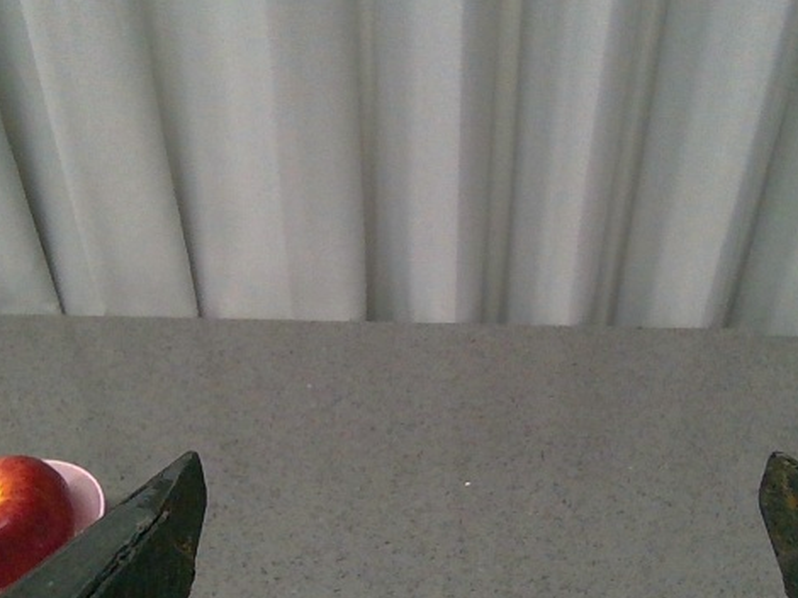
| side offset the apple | 24.2 cm to the left. |
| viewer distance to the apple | 37.7 cm. |
